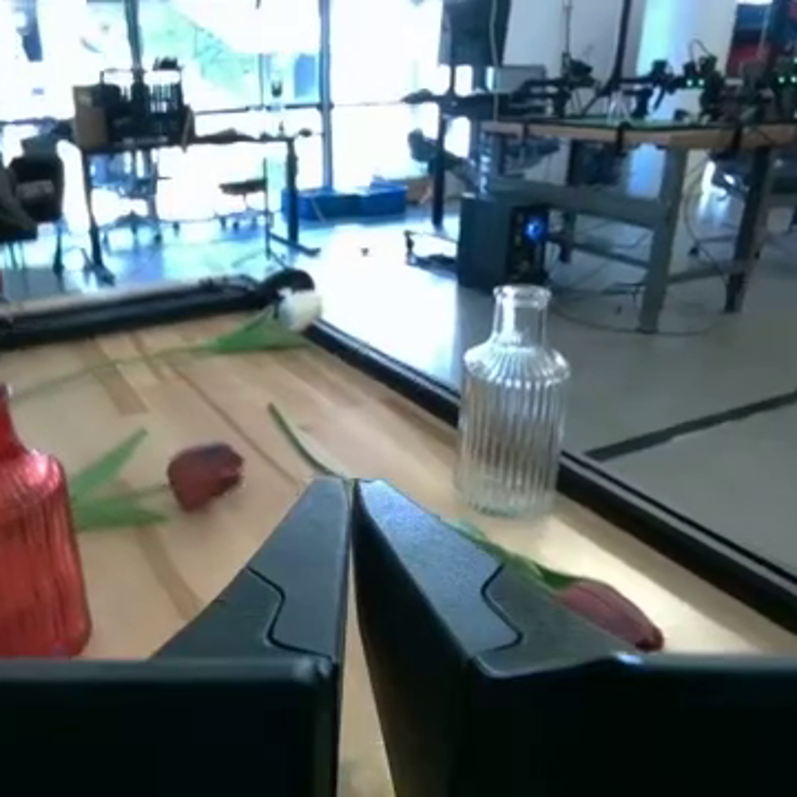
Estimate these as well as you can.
**Question:** Which side of the photo is the leaf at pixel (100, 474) not on, right or left?
**Answer:** right

**Question:** Turning the camera which way, left or right, would succeed in moving the leaf toward the centre of the frame?
**Answer:** left

